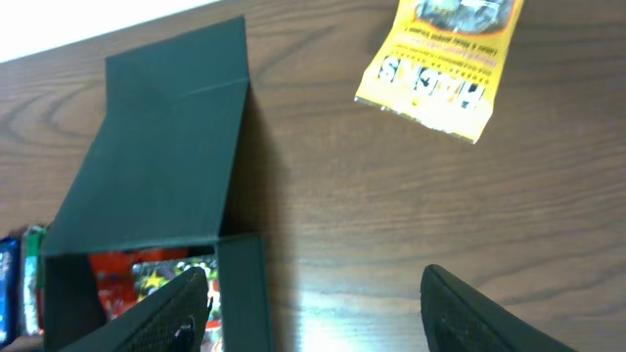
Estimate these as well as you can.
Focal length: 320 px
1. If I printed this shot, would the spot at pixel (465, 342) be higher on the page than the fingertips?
no
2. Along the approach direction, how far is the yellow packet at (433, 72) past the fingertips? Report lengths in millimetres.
212
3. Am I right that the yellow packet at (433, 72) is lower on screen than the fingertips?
no
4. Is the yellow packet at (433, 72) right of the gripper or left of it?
right
